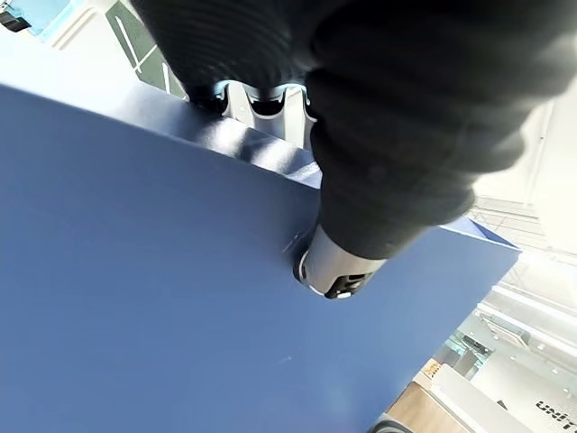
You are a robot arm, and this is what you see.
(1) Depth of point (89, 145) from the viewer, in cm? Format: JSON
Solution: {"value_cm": 7.7}
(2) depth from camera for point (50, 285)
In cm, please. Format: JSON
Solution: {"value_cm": 9.6}
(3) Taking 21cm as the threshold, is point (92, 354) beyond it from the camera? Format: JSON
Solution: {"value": false}
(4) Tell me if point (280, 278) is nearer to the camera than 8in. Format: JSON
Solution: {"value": true}
